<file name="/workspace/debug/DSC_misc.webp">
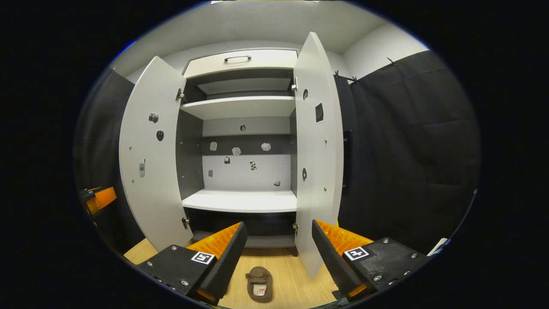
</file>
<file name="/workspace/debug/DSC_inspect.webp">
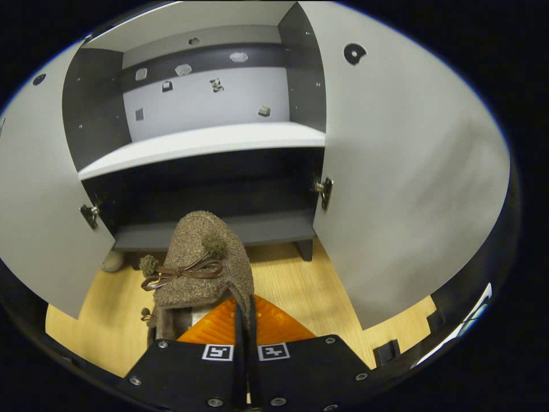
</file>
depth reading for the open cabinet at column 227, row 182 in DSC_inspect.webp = 54.4 centimetres
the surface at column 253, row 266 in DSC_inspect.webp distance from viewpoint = 43.6 centimetres
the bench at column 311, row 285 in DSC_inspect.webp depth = 38.8 centimetres
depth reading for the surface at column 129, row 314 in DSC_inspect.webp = 24.1 centimetres
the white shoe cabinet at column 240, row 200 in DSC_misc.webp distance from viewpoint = 54.6 centimetres
